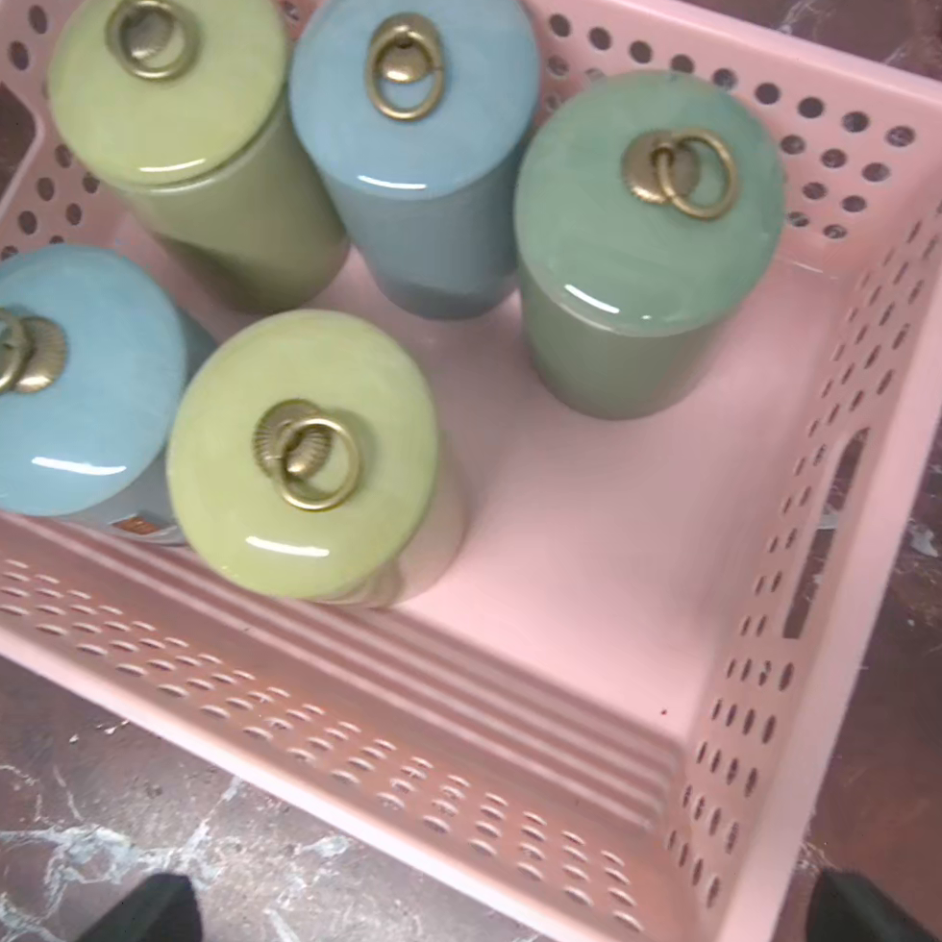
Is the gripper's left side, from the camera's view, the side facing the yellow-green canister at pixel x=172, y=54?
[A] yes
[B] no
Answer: [A] yes
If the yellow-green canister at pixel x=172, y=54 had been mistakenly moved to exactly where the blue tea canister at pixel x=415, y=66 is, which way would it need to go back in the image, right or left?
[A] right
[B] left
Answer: [B] left
